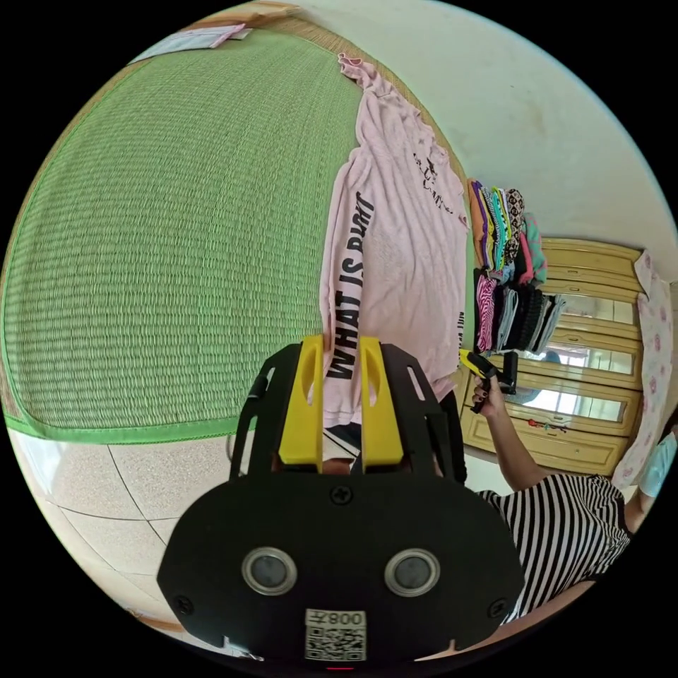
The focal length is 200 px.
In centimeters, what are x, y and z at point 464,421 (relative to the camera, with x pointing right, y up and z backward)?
(98.8, -61.5, -136.9)

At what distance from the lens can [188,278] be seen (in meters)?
0.114

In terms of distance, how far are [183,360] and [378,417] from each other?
14.4 cm

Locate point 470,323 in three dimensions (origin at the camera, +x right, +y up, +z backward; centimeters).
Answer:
(47.8, 7.9, -65.0)

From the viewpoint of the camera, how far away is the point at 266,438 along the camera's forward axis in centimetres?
6.6

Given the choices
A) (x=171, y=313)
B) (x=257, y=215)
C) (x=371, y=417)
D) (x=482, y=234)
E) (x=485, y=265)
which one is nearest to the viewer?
(x=371, y=417)

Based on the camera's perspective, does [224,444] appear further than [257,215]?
Yes

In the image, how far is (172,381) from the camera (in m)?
0.115

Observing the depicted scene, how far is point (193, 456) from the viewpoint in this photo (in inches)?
22.77

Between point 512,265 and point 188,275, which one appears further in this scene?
point 512,265

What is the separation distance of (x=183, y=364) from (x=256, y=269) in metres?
0.094

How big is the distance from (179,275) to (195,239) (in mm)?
30

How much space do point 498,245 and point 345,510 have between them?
0.979 metres

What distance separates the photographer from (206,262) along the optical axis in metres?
0.122

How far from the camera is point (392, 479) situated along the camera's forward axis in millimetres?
50

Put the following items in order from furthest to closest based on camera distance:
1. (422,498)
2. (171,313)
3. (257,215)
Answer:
(257,215), (171,313), (422,498)

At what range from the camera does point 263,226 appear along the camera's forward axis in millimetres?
143

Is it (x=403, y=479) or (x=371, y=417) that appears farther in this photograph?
(x=371, y=417)

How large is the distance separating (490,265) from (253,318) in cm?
109.4

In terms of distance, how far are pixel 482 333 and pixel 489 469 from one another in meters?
1.255

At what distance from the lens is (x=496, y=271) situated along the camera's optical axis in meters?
0.858

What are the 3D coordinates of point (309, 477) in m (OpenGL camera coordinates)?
(-0.010, -0.039, -0.051)

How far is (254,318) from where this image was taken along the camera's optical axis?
0.499 ft
